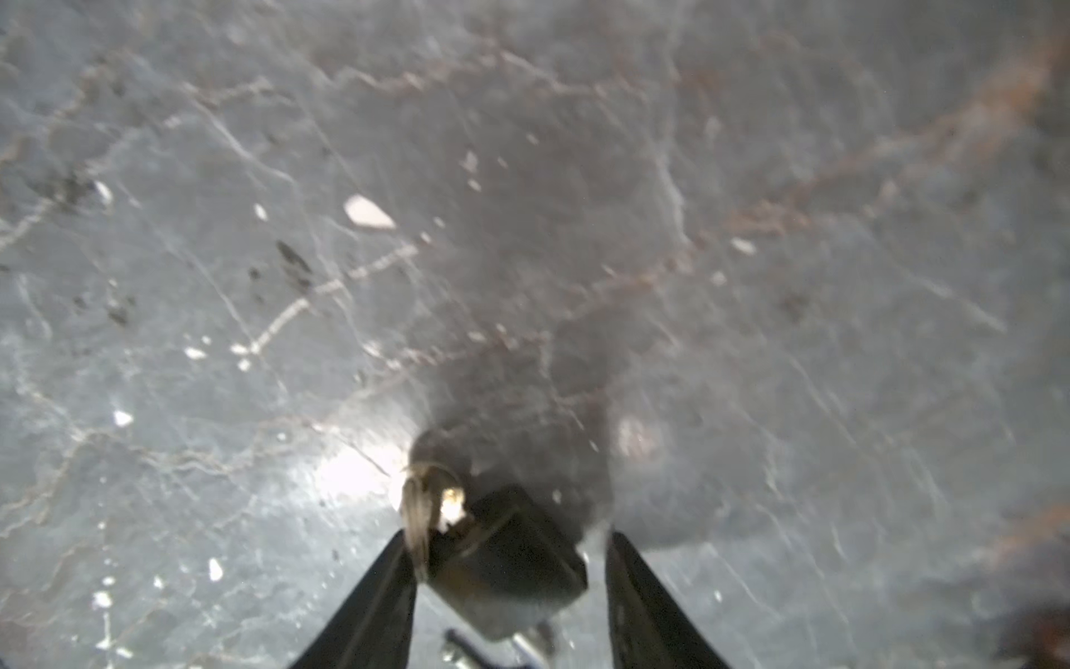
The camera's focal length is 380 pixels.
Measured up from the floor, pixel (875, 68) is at 0.0 inches.
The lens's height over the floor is 3.1 inches.
